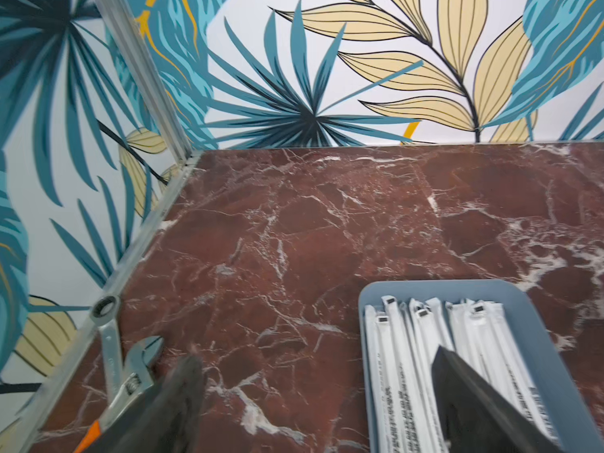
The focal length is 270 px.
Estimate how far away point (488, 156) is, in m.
0.524
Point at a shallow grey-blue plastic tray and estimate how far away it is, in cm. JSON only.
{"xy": [570, 418], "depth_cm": 23.7}
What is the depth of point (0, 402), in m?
0.305
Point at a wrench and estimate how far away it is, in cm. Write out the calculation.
Position in the image: (105, 309)
Edge pixels: (104, 296), (109, 403)
Size in pixels = sqrt((109 - 104)^2 + (403 - 296)^2) = 107 px
Real size ≈ 13.1 cm
Depth = focal length * real size / size in pixels = 270 * 13.1 / 107 = 33.1 cm
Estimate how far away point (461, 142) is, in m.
0.592
